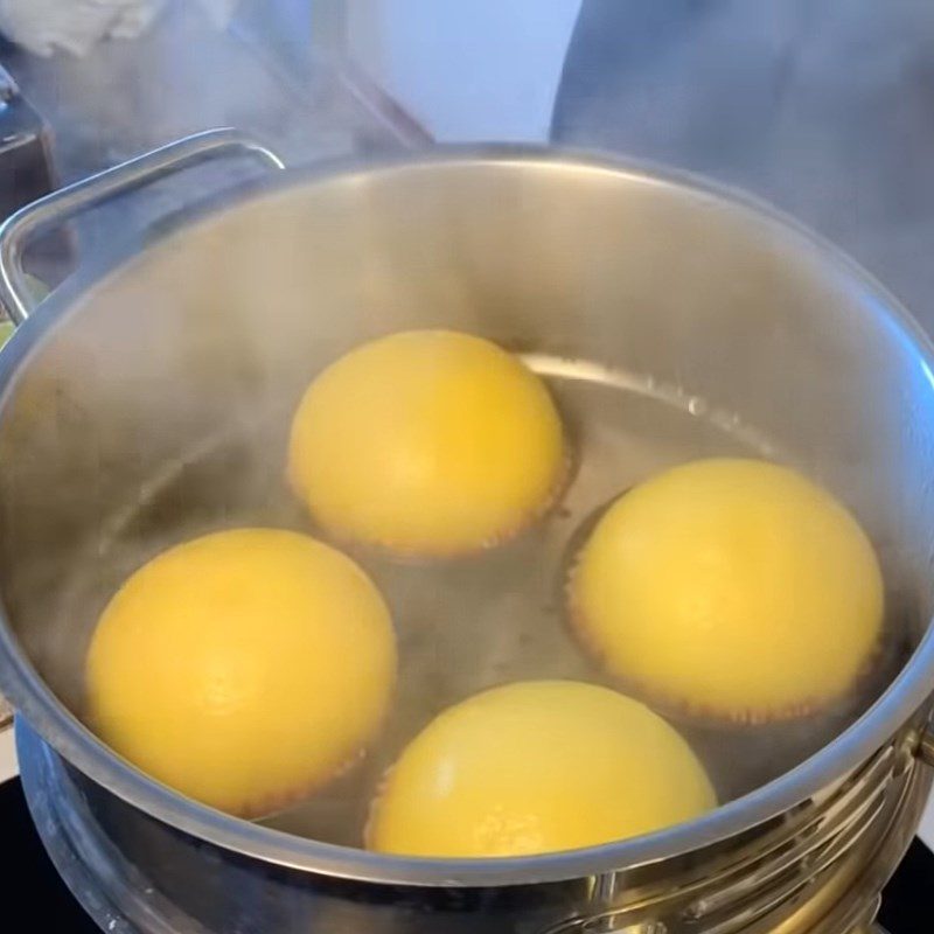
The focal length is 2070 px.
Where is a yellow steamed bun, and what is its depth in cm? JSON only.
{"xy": [535, 775], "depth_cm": 49.9}
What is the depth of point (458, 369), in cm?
62.5
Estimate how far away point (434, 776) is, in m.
0.515
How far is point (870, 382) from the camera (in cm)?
61.8
